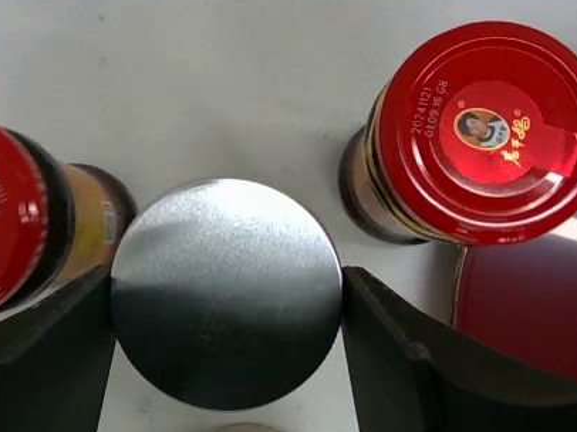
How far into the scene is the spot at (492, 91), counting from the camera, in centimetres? ~16.5 cm.
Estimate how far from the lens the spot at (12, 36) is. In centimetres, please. ~30.0 cm.
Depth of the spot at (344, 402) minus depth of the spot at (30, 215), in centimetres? ~12.9 cm.
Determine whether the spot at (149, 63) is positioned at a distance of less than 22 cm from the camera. No.
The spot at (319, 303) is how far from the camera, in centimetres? ~13.5 cm.
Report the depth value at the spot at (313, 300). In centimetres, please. ~13.5 cm.
